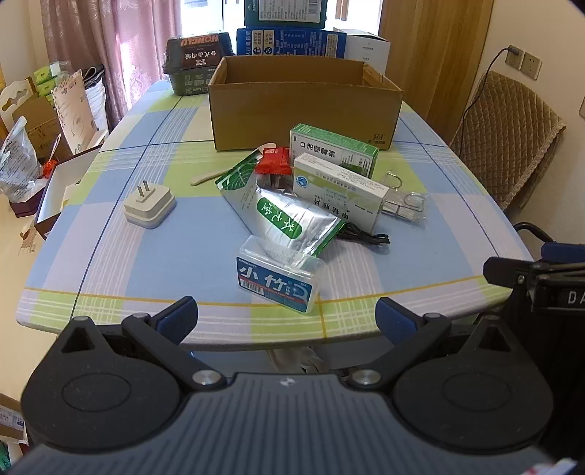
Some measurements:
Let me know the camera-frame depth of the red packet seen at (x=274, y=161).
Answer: It's 34 centimetres away.
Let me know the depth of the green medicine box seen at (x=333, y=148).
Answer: It's 31 centimetres away.
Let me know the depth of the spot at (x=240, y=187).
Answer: It's 33 centimetres away.
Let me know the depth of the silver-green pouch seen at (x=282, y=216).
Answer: It's 29 centimetres away.
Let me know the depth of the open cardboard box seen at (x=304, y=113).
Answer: It's 40 centimetres away.
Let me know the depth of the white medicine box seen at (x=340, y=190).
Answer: It's 31 centimetres away.
